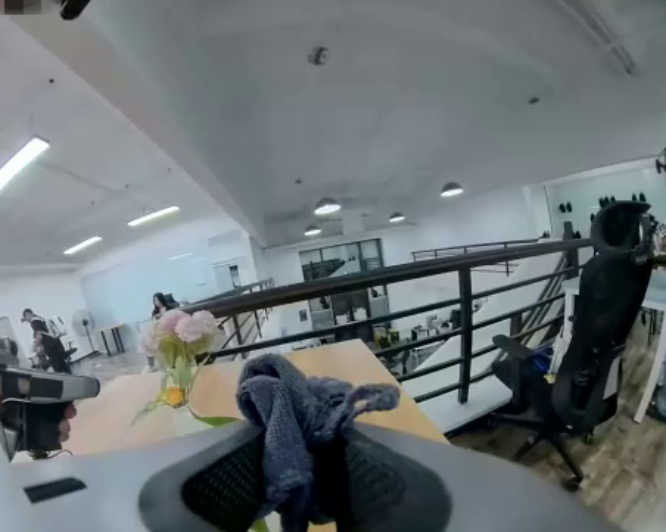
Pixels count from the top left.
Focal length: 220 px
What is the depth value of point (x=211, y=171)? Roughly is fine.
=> 181 centimetres
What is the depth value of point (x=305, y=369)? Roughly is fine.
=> 66 centimetres
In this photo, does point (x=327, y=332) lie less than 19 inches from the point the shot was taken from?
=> Nope
